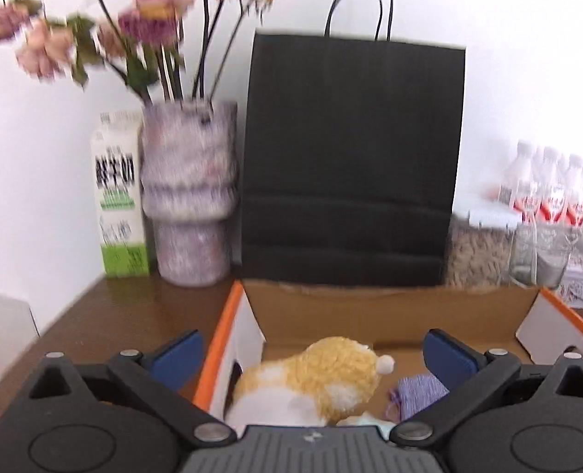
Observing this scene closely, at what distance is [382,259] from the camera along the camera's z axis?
0.417m

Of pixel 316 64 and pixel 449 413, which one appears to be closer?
pixel 449 413

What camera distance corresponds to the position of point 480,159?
1.552ft

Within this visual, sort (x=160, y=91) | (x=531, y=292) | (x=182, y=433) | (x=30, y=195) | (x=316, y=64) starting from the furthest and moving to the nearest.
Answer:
(x=30, y=195) > (x=160, y=91) > (x=316, y=64) > (x=531, y=292) > (x=182, y=433)

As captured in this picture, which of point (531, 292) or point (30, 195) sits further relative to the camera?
point (30, 195)

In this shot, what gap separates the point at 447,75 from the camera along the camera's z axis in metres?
0.335

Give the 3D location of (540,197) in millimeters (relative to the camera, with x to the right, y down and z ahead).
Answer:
(390, -65, 436)

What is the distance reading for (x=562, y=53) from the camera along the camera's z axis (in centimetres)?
39.3

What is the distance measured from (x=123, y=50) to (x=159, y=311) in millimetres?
328

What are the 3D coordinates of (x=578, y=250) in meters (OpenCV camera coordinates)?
(0.514, 0.020, 0.461)

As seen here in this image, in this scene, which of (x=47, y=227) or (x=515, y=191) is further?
(x=47, y=227)

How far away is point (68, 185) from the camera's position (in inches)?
20.99

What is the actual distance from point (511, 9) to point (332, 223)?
1.545ft

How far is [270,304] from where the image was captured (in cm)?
31.7

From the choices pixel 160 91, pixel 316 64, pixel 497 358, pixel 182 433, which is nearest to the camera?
pixel 182 433

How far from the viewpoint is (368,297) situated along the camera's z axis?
0.312m

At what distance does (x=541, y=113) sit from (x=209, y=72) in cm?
53.3

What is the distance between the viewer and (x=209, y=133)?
38.7 cm

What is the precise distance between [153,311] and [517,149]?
562 mm

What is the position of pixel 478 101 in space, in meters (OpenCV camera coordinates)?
(0.283, -0.211, 0.444)

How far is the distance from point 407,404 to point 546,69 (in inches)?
22.09

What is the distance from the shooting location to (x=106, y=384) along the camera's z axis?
8.2cm

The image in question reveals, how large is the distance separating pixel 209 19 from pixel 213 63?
146 millimetres
